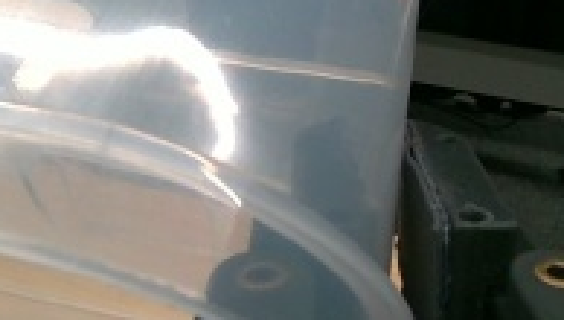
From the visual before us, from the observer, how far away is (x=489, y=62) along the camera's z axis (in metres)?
1.628

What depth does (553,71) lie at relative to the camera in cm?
159.5

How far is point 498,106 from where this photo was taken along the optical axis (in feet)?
6.761

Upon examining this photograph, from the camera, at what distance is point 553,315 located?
6.5cm

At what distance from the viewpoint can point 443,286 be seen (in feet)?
0.256

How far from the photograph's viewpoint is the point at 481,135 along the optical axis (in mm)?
1942

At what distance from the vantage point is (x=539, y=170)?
1796 mm

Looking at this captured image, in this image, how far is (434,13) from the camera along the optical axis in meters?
1.840
